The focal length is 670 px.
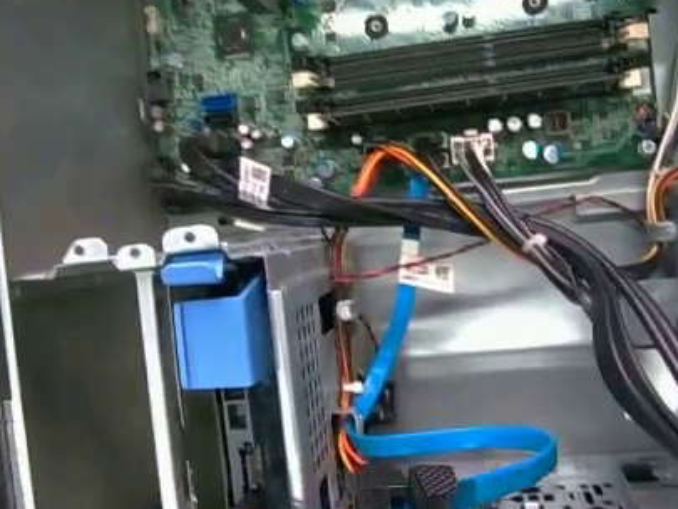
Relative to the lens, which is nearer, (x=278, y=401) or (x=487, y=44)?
(x=278, y=401)

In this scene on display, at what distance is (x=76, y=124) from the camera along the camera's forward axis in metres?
0.265

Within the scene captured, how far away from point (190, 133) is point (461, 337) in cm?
17.4

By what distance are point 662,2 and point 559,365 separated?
18.0cm

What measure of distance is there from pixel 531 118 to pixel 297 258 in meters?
0.134

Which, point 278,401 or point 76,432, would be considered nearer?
point 278,401

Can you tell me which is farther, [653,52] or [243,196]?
[653,52]

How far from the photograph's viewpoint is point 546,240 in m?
0.259

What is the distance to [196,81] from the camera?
0.339m

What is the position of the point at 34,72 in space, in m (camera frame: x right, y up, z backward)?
(-0.107, 0.064, -0.233)

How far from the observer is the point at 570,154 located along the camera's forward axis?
30.5 cm

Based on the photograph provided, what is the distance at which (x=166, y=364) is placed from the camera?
0.670ft

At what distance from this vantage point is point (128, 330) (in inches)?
12.19

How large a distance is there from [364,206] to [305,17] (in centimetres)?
12.1

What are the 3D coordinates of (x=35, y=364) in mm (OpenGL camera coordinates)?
(-103, -37, -229)

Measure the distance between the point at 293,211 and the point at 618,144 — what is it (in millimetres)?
154

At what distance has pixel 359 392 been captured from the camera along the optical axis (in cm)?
27.4

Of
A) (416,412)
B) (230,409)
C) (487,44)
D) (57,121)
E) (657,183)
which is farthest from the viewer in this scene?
(416,412)

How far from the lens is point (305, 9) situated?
12.87 inches

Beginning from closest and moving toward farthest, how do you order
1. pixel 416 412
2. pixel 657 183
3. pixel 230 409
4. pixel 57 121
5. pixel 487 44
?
1. pixel 230 409
2. pixel 57 121
3. pixel 657 183
4. pixel 487 44
5. pixel 416 412

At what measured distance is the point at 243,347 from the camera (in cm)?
19.4

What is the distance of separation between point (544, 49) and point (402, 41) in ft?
0.220

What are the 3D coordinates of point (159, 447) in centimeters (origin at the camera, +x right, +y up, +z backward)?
(-5.4, -5.9, -20.4)
